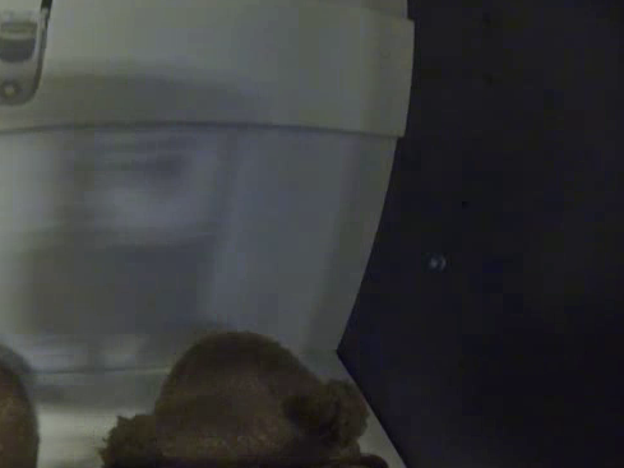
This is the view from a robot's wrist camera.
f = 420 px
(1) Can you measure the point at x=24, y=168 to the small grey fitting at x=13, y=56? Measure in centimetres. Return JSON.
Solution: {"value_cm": 5.5}
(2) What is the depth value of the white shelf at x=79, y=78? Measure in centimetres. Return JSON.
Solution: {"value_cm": 13.1}
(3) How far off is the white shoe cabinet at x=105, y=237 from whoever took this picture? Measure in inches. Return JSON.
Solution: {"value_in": 6.5}
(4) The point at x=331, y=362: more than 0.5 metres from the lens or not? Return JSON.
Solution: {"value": false}
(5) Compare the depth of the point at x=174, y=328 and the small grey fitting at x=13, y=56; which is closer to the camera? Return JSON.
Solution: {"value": "small grey fitting at x=13, y=56"}
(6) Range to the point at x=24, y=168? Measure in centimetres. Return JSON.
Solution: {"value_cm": 13.8}
